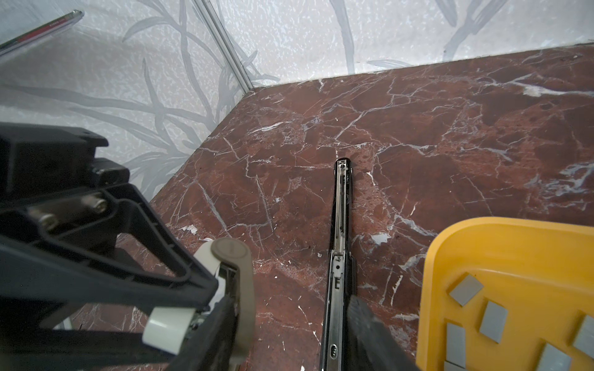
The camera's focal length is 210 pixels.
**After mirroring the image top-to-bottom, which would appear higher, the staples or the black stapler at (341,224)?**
the staples

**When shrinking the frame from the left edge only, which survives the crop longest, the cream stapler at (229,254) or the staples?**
the staples

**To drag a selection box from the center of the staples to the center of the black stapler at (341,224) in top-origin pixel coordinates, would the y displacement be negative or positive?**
negative

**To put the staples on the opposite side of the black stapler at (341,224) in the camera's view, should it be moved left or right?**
left

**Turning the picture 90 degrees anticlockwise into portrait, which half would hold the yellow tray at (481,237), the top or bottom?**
top

